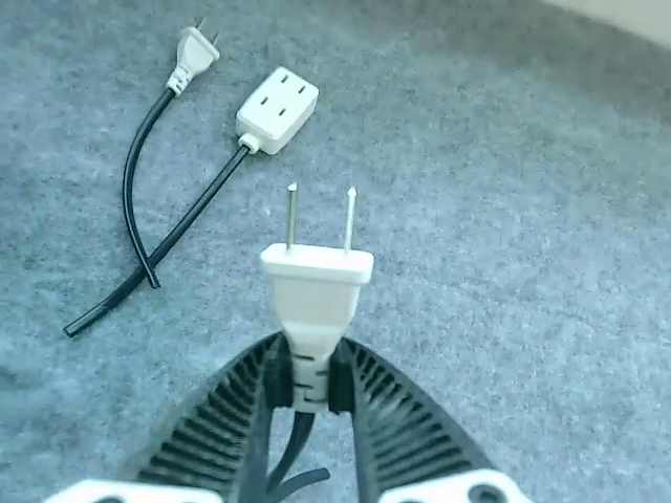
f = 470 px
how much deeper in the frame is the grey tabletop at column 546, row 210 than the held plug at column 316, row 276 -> Behind the held plug at column 316, row 276, at a greater camera distance, sits the grey tabletop at column 546, row 210, by 21.4 centimeters.
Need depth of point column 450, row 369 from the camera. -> The depth of point column 450, row 369 is 25.0 centimeters.
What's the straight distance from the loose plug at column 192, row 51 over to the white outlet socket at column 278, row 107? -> A straight line from the loose plug at column 192, row 51 to the white outlet socket at column 278, row 107 would be 6.1 centimeters long.
